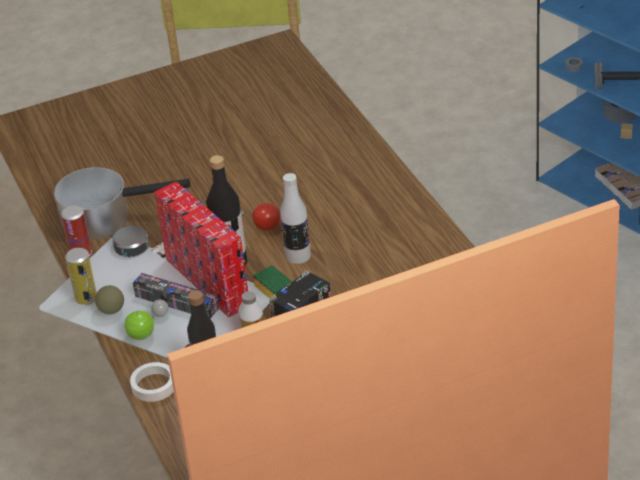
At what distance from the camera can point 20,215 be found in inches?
219.63

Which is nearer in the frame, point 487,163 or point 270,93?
point 270,93

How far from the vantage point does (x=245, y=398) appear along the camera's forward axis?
3.13 meters

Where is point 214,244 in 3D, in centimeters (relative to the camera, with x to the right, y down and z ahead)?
(-23.2, 1.0, 374.6)

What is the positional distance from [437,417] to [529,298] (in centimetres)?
30.6

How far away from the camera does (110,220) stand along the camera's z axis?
13.485 feet

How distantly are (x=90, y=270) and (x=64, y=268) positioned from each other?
0.18m

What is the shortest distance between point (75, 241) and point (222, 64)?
2.910 feet

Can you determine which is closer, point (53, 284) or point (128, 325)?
point (128, 325)

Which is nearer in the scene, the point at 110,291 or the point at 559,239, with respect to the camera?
the point at 559,239

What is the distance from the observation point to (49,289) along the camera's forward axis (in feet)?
17.30

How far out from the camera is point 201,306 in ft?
11.75

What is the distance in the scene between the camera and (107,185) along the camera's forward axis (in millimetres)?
4219

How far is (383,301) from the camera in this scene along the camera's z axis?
3.13 meters

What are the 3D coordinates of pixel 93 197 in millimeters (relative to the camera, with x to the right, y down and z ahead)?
(-564, -106, 4248)

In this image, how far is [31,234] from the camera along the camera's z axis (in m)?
5.50

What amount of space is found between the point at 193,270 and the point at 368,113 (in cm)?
207.8

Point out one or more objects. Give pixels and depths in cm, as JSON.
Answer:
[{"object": "can", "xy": [76, 228], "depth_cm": 399.5}, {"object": "box", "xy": [171, 293], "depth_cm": 387.5}]
